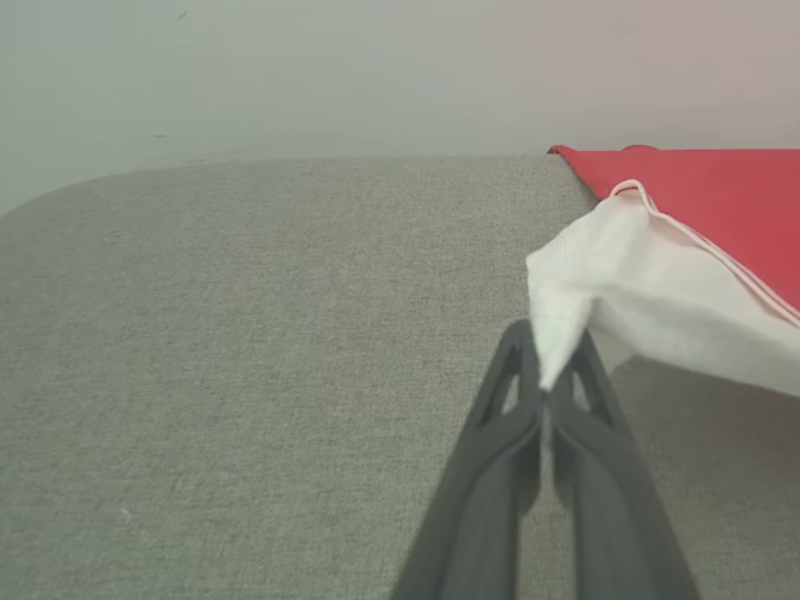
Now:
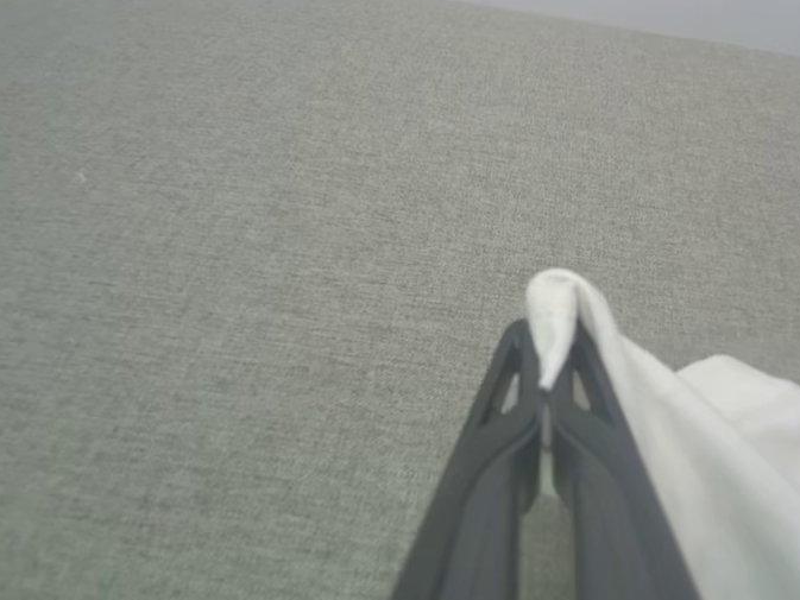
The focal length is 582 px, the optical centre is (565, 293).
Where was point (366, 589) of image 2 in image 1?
out of view
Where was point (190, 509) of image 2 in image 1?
out of view
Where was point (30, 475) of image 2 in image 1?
out of view
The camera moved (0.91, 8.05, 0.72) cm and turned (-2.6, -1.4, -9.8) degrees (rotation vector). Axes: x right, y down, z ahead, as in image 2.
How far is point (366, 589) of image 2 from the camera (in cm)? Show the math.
Match in image 1: out of view, so can't triangulate
Depth by eye ≈ 12.3 cm
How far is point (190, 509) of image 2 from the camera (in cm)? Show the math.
Match in image 1: out of view, so can't triangulate
Depth by eye ≈ 12.8 cm
